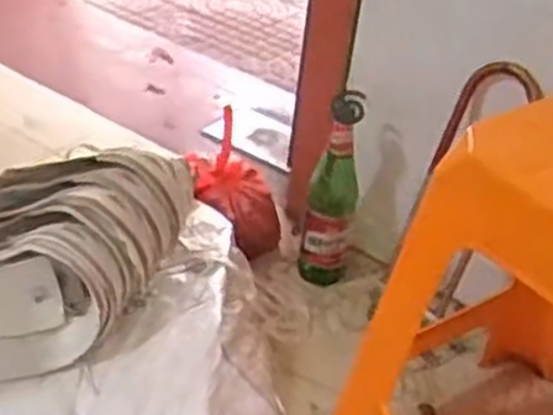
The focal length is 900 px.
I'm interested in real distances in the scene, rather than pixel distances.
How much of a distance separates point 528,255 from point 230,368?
1.541 ft

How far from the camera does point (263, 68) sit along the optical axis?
2048 mm

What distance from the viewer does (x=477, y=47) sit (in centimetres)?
129.7

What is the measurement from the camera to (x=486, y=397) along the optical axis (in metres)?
1.309

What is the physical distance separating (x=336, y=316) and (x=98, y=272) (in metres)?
0.429

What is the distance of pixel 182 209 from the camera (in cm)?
118.3

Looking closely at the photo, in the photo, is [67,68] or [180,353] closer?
[180,353]

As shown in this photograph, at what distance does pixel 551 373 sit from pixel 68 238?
69.6cm

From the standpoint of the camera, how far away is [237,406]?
1085 millimetres

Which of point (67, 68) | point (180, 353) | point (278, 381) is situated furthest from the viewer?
point (67, 68)

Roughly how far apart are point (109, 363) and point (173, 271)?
190 millimetres

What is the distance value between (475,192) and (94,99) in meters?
1.251

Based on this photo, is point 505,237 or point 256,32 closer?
point 505,237

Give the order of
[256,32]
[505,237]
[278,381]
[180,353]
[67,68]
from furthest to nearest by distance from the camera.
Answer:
[256,32], [67,68], [278,381], [180,353], [505,237]

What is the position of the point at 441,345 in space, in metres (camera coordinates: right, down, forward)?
(0.233, 0.196, 1.292)

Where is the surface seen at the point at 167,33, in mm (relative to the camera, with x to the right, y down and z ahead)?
(-269, -422, 2206)

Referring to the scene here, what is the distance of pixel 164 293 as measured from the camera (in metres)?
1.185

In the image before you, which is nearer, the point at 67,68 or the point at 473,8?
the point at 473,8

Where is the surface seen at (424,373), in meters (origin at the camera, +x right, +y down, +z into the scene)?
(0.197, 0.223, 1.215)

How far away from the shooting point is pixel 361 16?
4.186 ft

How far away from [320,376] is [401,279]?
37.8 cm

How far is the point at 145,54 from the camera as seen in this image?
2.076 meters

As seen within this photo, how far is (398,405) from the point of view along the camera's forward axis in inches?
47.64
